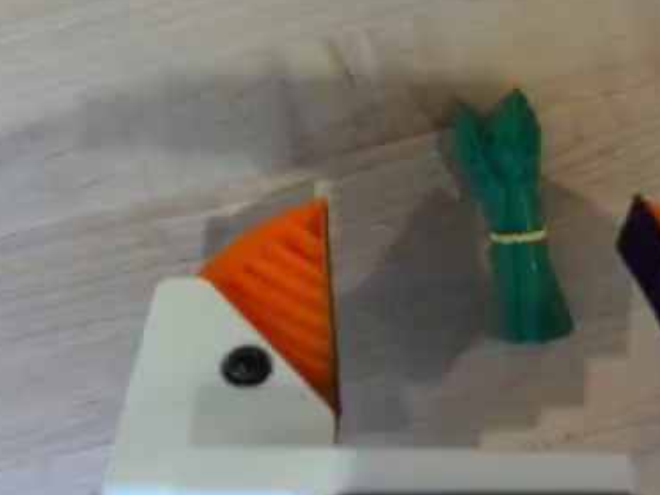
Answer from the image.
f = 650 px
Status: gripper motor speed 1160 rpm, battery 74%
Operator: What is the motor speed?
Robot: 1160 rpm
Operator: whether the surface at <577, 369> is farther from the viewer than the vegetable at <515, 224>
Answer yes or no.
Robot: yes
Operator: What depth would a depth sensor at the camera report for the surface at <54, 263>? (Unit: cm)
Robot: about 20 centimeters
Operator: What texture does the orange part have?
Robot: Raised parallel ridges
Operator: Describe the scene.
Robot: A green bundle that looks like toy asparagus, tied with a yellowish band, rests on a pale wood-grain surface. A white gripper with ridged orange finger parts reaches in from the bottom and right edges. Soft shadows fall across the surface.
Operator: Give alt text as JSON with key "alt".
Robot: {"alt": "A white and orange gripper near a green toy-like asparagus bundle on a pale wooden surface"}
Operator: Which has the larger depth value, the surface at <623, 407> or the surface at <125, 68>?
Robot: the surface at <623, 407>
